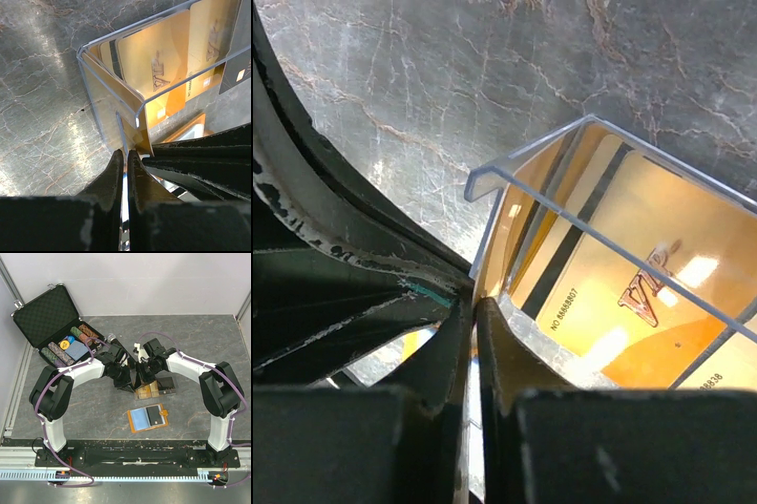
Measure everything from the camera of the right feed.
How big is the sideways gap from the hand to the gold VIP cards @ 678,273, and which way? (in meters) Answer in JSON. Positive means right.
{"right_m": 0.065}
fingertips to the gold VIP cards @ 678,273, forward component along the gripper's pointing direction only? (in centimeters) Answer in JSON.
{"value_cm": 0.7}
